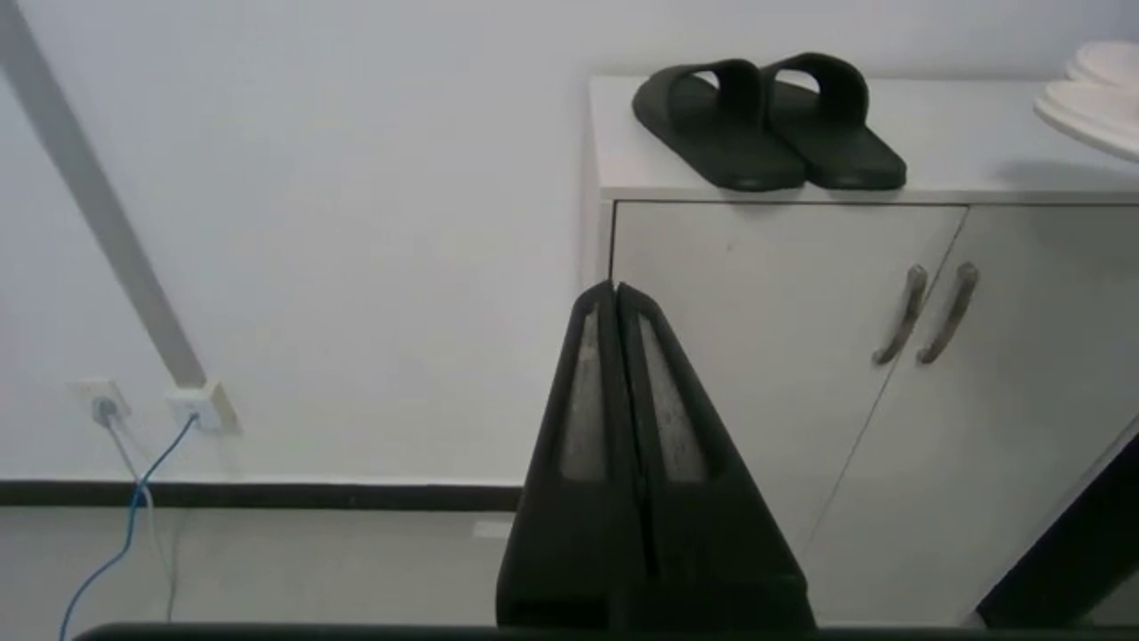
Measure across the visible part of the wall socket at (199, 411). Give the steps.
Actual size ≈ 7.9 cm
Edges: (175, 417), (230, 404)
Apparent size = √((230 - 175)² + (417 - 404)²) = 57 px
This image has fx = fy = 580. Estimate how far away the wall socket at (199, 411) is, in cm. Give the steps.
Distance from the camera = focal length · actual size / apparent size = 580 · 7.9 / 57 = 80.4 cm
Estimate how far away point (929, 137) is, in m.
0.427
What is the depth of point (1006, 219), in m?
0.368
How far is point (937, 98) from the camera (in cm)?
51.7
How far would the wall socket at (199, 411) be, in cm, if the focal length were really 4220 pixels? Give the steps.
Distance from the camera = focal length · actual size / apparent size = 4220 · 7.9 / 57 = 584.9 cm
